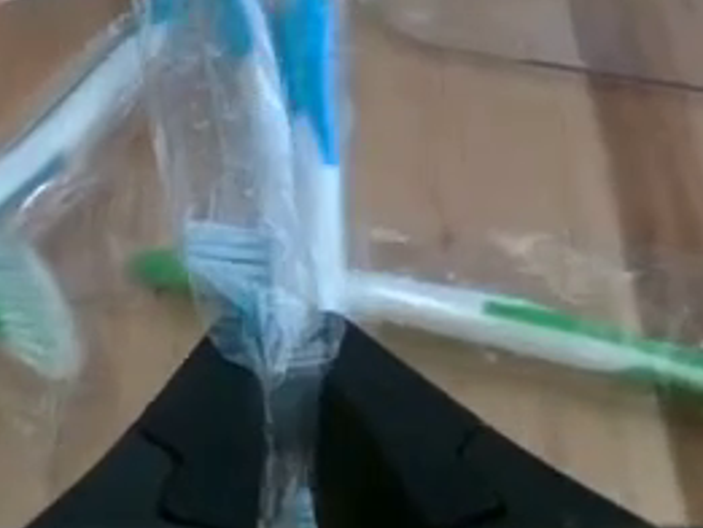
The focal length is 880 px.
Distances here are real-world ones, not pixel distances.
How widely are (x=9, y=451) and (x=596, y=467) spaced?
0.091m

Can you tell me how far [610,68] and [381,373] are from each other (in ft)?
0.379

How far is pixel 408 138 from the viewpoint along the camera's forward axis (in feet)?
0.561

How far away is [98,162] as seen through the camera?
16.0cm

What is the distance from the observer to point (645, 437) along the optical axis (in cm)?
14.2

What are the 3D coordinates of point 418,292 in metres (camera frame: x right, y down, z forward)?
(0.010, 0.004, 0.151)

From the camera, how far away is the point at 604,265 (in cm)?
15.7

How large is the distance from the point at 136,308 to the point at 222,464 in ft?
0.286

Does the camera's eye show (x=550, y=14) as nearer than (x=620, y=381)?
No

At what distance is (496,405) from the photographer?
0.472 feet

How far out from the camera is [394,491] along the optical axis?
6.7cm

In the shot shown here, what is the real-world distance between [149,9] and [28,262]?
6.1cm

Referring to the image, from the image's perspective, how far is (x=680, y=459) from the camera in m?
0.140

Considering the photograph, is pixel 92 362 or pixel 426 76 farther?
pixel 426 76

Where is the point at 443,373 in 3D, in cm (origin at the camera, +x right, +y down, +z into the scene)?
(1.4, 1.7, 14.7)

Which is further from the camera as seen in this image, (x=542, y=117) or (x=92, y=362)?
(x=542, y=117)

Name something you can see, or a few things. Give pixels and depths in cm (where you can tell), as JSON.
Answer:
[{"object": "green-and-white wrapped toothbrush", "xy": [647, 359], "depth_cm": 14.7}, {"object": "blue-and-white toothbrush", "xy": [257, 92]}]

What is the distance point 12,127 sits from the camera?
16.5cm
